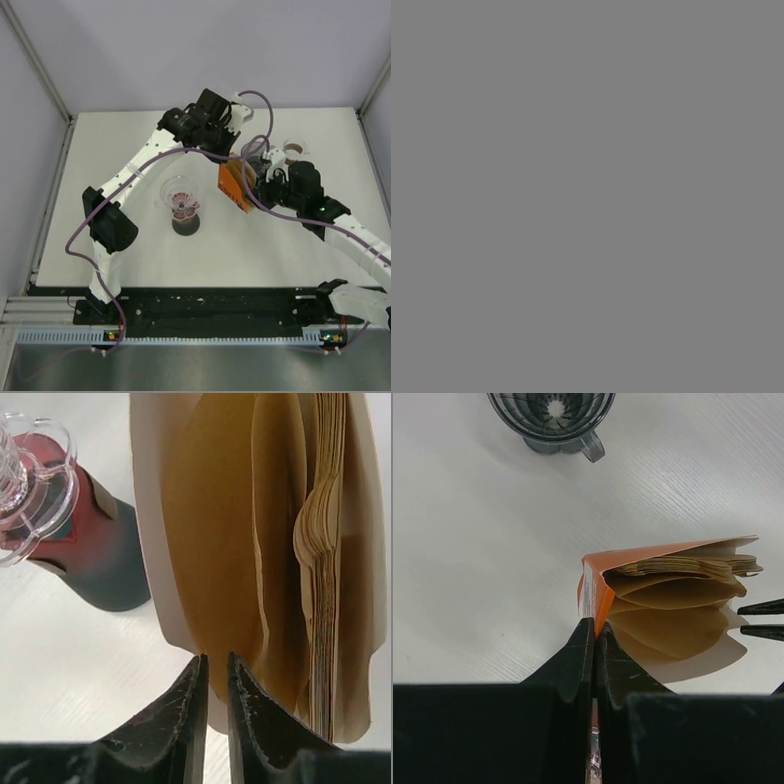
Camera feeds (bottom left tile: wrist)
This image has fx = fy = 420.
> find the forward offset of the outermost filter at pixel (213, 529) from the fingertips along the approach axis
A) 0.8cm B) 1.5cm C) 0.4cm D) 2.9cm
D) 2.9cm
